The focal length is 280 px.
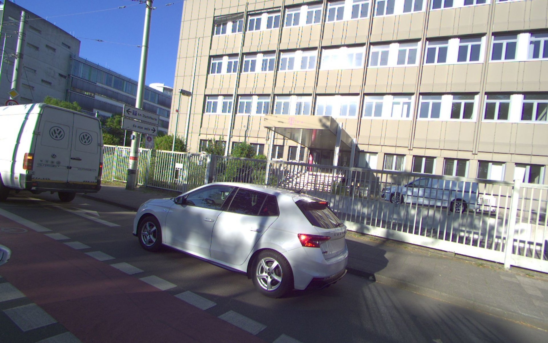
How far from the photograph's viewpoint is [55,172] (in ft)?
24.1

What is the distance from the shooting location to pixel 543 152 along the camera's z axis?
20783mm

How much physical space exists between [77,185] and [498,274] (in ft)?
35.0

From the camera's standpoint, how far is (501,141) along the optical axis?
72.1 ft

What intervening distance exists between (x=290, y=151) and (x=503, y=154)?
17867 millimetres

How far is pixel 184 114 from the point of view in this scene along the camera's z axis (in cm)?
3558

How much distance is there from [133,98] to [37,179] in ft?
253

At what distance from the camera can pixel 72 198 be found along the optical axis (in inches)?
351

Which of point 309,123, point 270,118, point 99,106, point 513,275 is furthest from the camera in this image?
point 99,106

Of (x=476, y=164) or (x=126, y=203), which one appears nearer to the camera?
(x=126, y=203)

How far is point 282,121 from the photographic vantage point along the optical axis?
18.9m

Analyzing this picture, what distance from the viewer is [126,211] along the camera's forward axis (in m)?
8.69

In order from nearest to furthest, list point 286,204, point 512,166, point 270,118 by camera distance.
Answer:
point 286,204
point 270,118
point 512,166

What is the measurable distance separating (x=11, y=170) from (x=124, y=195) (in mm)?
4499

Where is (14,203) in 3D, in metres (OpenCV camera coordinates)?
(-7.04, 0.62, 7.62)

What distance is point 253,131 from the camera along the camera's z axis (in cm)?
3118

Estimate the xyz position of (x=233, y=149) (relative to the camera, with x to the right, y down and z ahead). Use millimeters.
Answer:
(-4843, -3365, 32609)

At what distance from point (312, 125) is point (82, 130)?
42.4ft

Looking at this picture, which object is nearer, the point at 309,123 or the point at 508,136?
the point at 309,123

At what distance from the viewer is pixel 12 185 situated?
7042mm

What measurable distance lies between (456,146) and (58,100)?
6590cm

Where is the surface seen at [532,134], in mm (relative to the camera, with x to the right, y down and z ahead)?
(19372, -3252, 21208)

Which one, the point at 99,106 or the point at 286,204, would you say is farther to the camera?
the point at 99,106
